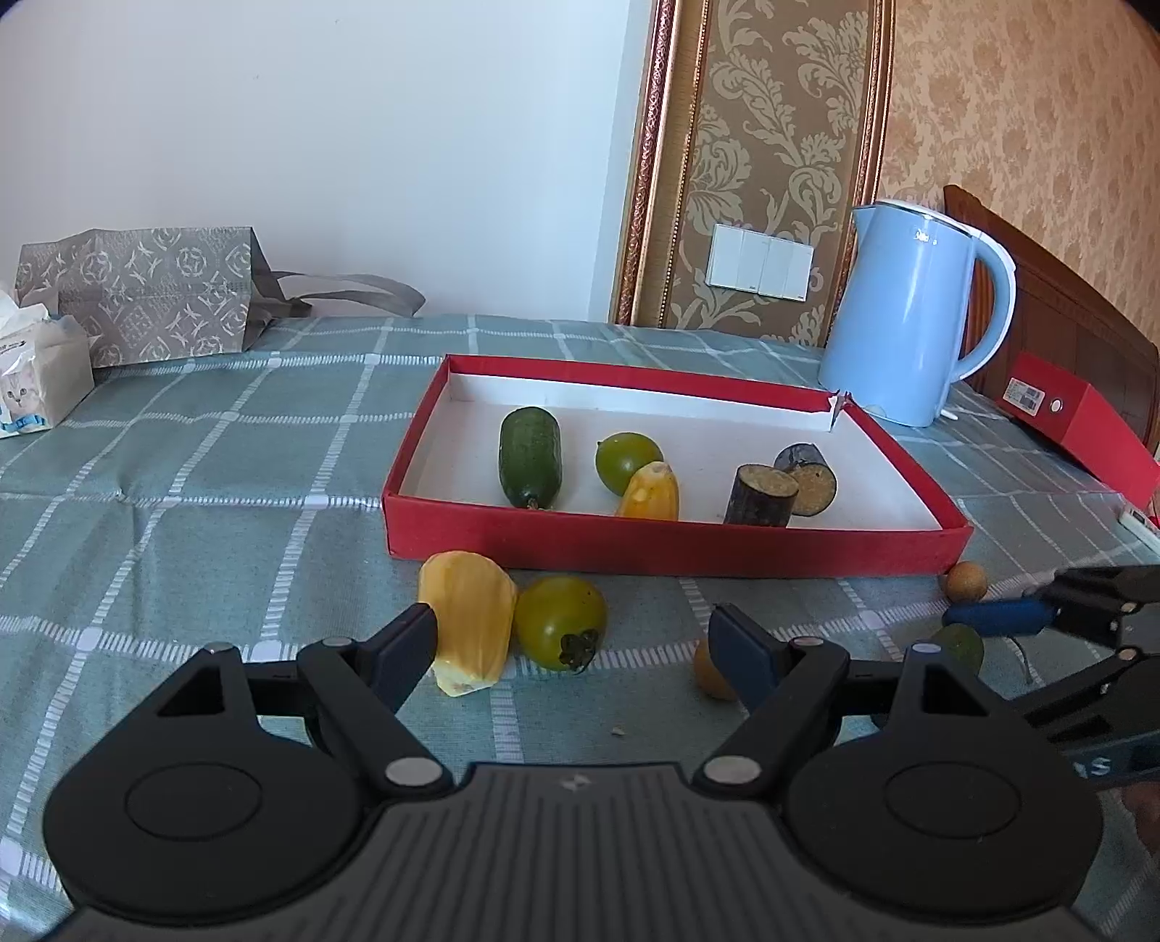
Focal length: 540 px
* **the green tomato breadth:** 3.2 cm
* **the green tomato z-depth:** 17.7 cm
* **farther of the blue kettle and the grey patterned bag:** The blue kettle
